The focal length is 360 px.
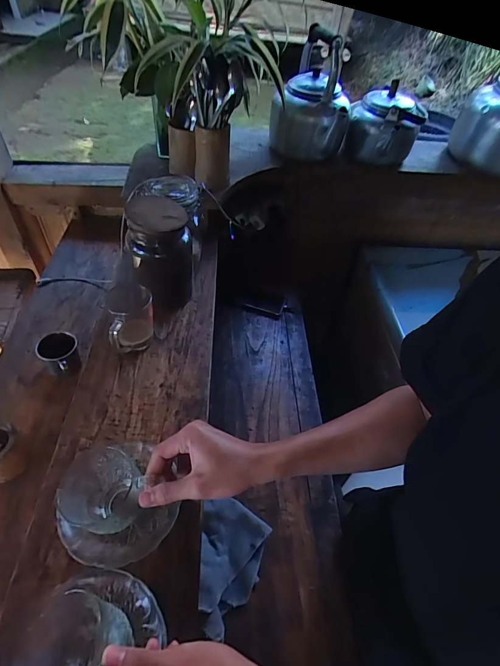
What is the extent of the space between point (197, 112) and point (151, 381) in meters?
0.525

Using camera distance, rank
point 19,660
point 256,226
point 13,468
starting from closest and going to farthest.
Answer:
point 19,660 < point 13,468 < point 256,226

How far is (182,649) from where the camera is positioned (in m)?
0.290

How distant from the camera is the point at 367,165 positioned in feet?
3.006

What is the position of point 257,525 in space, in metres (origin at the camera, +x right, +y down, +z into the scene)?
(0.012, 0.292, 0.547)

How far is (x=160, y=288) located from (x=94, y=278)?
38.8 centimetres

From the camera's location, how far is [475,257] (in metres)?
1.146

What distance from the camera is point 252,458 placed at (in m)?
0.390

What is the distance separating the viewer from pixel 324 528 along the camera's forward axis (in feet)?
1.877

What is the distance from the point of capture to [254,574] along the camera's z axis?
0.514 m

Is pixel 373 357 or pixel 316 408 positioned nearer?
pixel 316 408

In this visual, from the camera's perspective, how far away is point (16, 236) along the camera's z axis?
1089 mm

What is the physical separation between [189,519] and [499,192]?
124.7cm

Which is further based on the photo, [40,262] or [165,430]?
[40,262]

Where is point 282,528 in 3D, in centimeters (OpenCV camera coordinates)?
(5.1, 30.6, 56.3)

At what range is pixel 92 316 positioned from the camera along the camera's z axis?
845 millimetres

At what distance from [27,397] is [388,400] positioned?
648 mm

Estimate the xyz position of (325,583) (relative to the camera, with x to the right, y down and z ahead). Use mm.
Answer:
(109, 362, 523)

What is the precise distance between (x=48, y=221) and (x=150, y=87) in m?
0.574

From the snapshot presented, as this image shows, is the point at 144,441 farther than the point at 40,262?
No

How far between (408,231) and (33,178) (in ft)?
3.710

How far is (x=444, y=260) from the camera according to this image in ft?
3.687

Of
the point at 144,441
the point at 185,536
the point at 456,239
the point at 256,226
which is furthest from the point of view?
the point at 456,239
